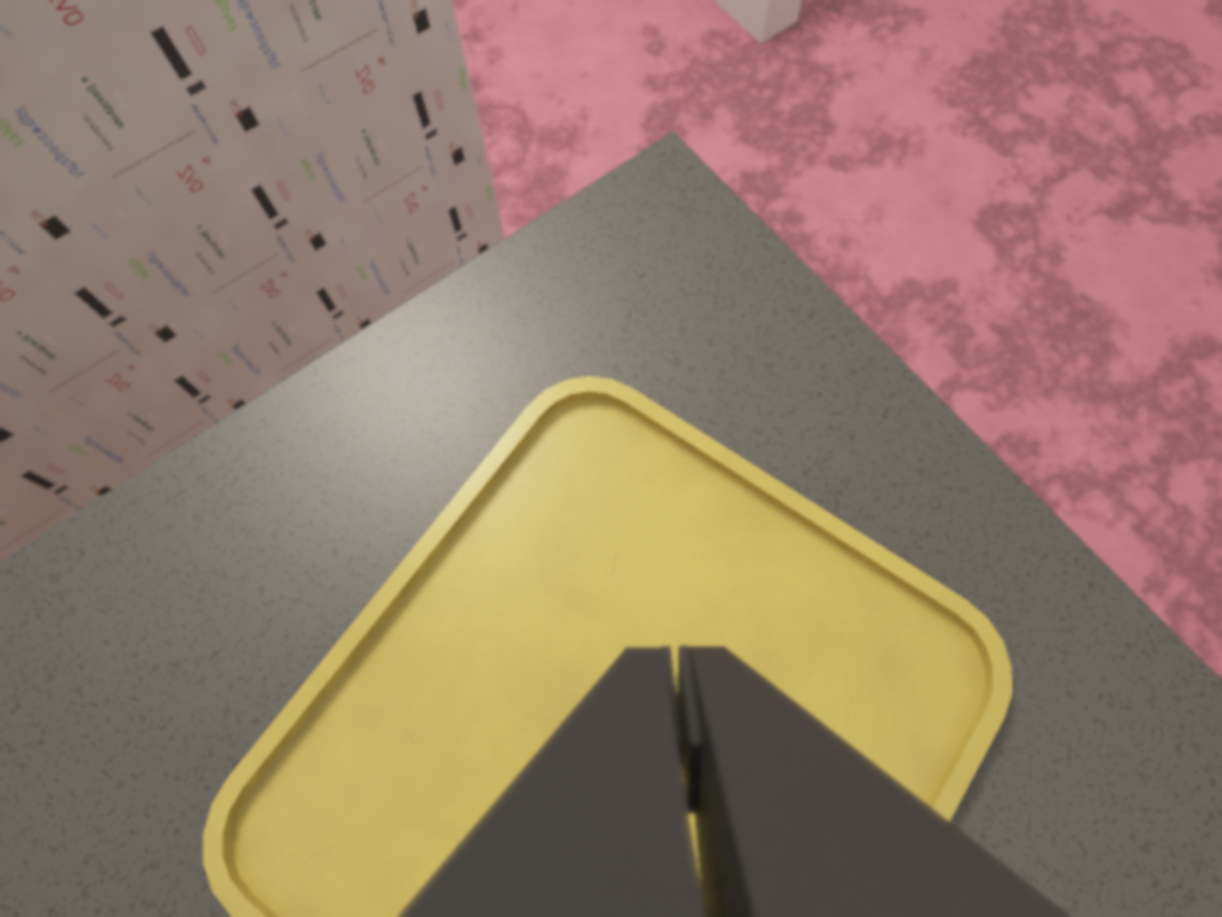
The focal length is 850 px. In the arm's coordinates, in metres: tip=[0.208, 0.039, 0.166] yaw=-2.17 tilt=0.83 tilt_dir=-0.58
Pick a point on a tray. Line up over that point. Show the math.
Tray: pixel (548, 612)
Where the gripper would land if it went straight down: (643, 740)
Gap right in the image ~ -0.039 m
Gap up in the image ~ 0.054 m
Image right, in the arm's axes = (cos(yaw), sin(yaw)) = (cos(-2.17), sin(-2.17)) = (-0.564, -0.826)
Image up, in the arm's axes = (-sin(yaw), cos(yaw)) = (0.826, -0.564)
Move = gap right * image right + gap up * image up = -0.039 * (-0.564, -0.826) + 0.054 * (0.826, -0.564) = (0.067, 0.002) m
New position = tip + move = (0.208, 0.039) + (0.067, 0.002) = (0.275, 0.041) m
Distance to move = sqrt(0.067**2 + 0.002**2) = 0.067 m
Lined up to begin with (within 0.02 m)? 0.067 >= 0.02, so no
